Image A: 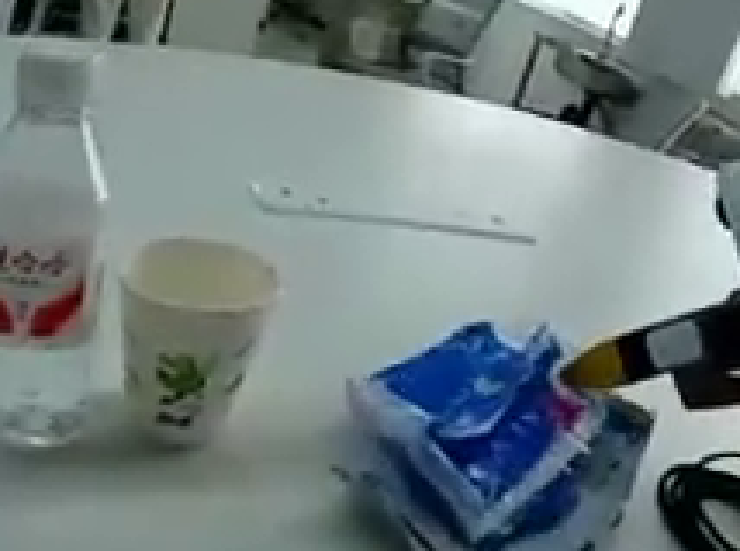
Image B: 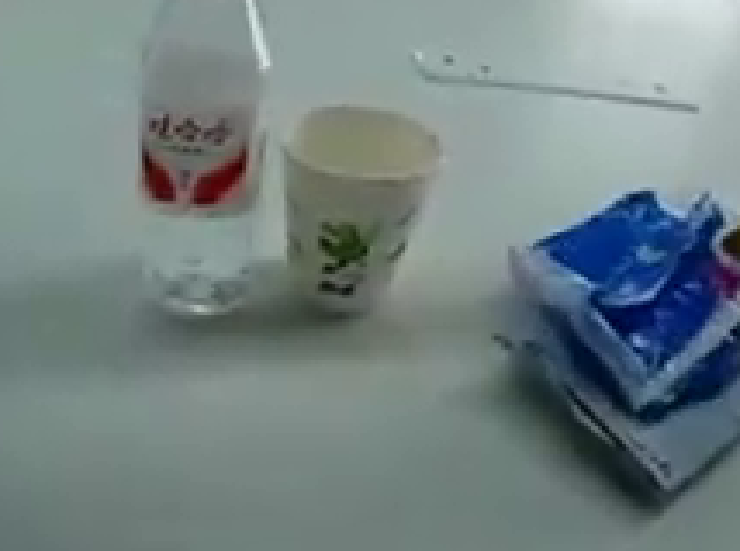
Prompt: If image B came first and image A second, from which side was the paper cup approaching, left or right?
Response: right

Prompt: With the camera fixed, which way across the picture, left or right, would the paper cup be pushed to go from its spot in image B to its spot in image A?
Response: left

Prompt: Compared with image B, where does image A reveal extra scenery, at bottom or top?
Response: top

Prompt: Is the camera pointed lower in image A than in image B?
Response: no

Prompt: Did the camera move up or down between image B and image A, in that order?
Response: up

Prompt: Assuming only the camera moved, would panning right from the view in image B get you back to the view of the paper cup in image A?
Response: yes

